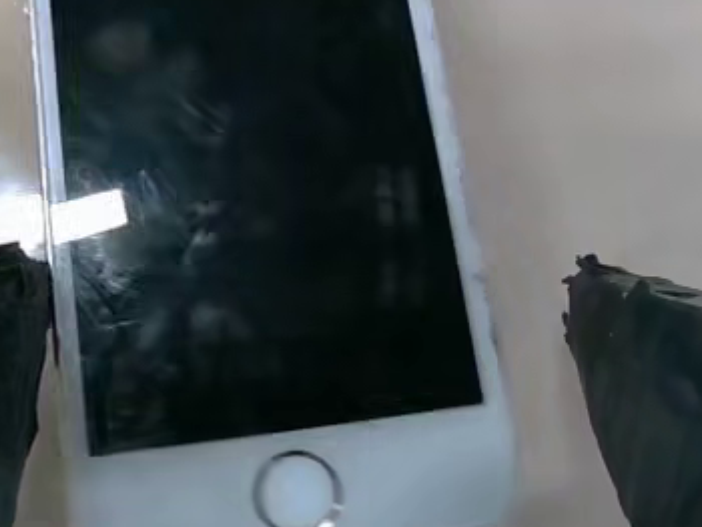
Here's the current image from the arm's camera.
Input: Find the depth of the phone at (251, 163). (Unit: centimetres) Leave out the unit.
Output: 9.9
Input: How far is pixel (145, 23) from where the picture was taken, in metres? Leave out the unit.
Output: 0.100
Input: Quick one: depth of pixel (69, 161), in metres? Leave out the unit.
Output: 0.096
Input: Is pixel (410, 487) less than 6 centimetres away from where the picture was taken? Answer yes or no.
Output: No
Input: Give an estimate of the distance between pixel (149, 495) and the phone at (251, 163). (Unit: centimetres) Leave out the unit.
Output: 4.2
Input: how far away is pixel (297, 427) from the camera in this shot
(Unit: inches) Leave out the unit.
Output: 3.7
